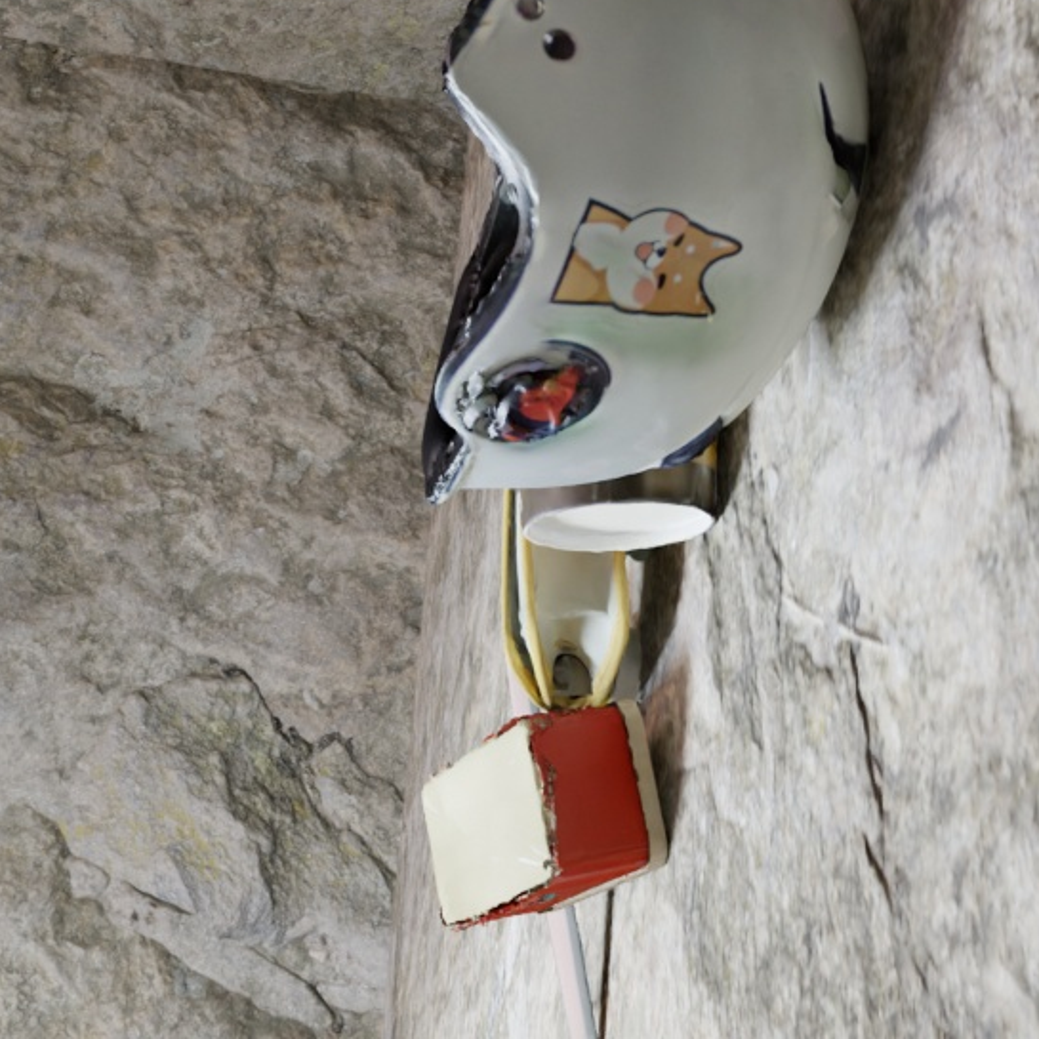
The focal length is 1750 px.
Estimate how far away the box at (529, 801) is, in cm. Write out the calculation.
Edges: (427, 836), (657, 790)
Actual size ≈ 12.1 cm
Size in the image = √((657 − 427)² + (836 − 790)²) = 235 px
Depth = focal length × actual size / size in the image = 1750 × 12.1 / 235 = 90.1 cm
